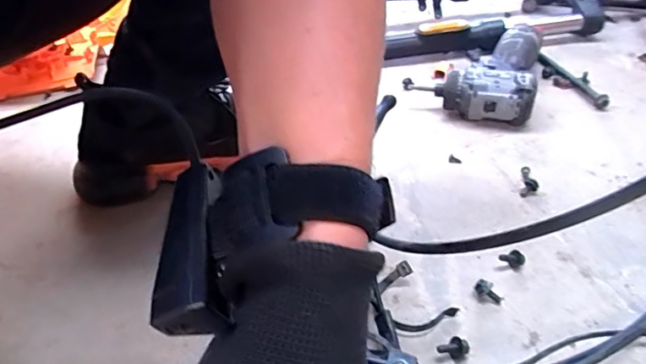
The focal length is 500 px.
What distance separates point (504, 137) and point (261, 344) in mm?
495

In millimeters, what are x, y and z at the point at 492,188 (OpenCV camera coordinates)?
(170, 6, 503)

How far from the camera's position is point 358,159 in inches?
7.16

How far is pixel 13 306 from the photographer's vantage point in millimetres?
413

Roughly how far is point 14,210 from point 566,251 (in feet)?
1.78

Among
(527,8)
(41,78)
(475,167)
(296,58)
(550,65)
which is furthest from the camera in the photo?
(527,8)

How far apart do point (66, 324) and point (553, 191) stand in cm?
45.8

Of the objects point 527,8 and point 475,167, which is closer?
point 475,167

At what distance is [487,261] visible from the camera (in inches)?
16.74

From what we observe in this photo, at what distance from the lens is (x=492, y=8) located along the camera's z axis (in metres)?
0.89

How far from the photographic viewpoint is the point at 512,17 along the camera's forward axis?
0.86 m

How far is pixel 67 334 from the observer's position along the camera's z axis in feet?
1.27

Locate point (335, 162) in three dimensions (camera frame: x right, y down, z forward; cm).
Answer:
(0.4, -0.7, 17.9)

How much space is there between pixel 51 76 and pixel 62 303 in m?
0.48

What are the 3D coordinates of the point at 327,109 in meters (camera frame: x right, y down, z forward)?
(0.002, -0.026, 0.183)

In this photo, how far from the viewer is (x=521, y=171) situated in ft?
1.73

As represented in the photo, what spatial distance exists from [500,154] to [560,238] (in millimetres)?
138

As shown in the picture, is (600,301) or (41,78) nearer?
(600,301)

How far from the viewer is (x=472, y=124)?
60.8 cm

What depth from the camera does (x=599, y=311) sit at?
0.38m

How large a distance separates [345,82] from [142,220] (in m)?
0.37

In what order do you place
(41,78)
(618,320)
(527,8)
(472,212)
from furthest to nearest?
(527,8), (41,78), (472,212), (618,320)

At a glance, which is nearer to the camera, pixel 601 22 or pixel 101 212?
pixel 101 212
